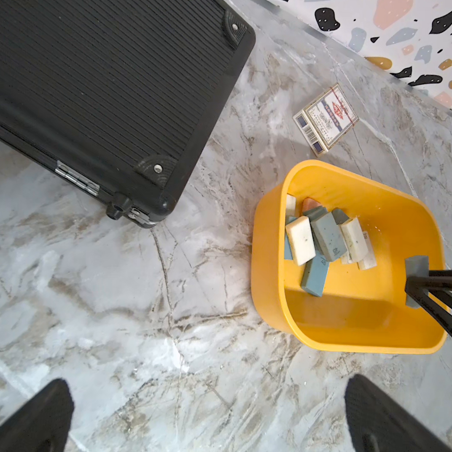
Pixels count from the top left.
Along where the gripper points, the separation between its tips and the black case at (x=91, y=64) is 6.5 in.
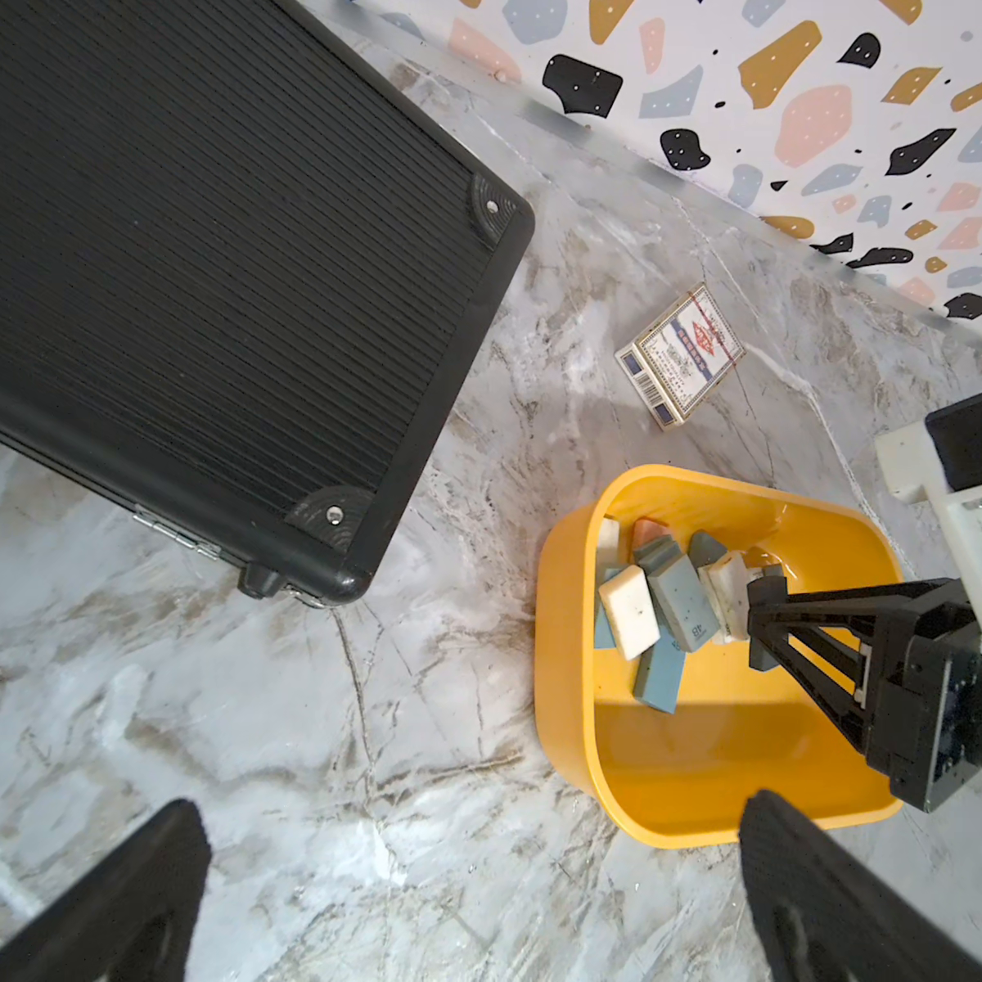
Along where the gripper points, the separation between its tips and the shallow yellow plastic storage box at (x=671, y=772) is 6.2 in.
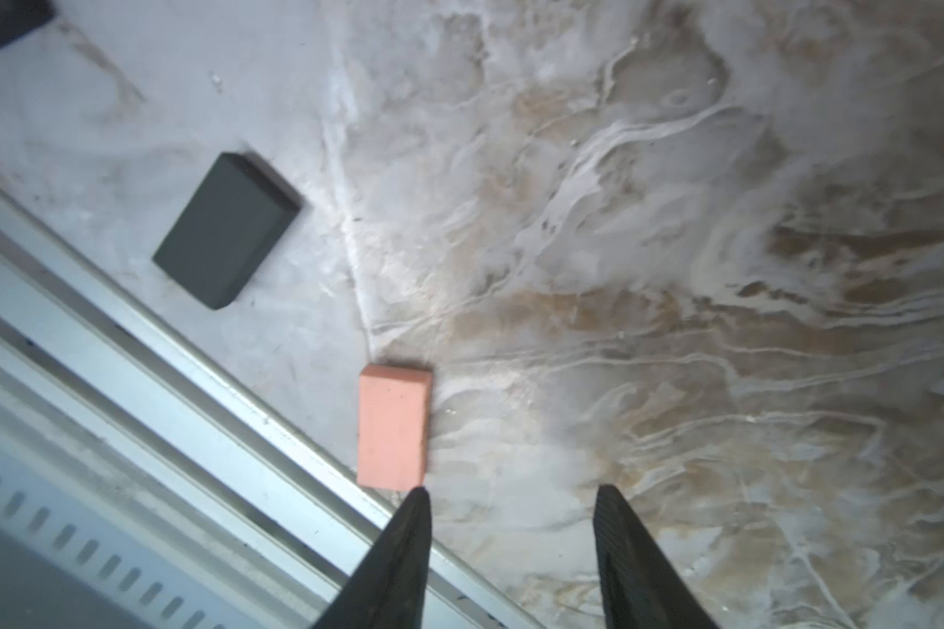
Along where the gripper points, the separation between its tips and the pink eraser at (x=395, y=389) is 1.7 in.
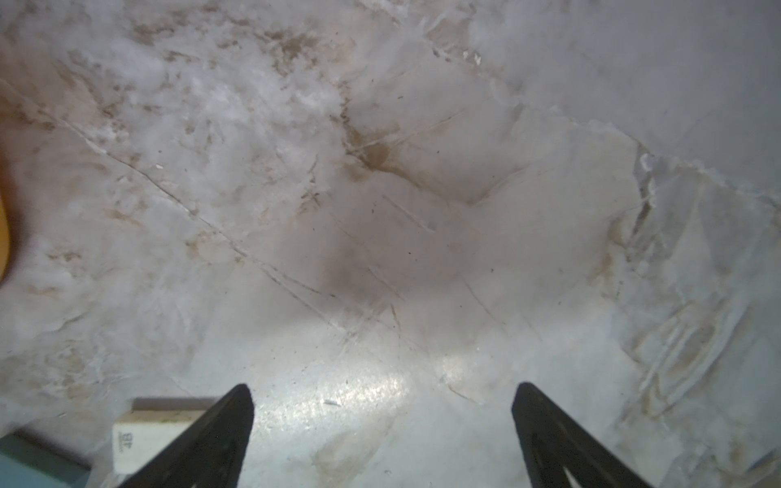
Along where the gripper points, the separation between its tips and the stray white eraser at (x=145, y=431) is 0.6 in.
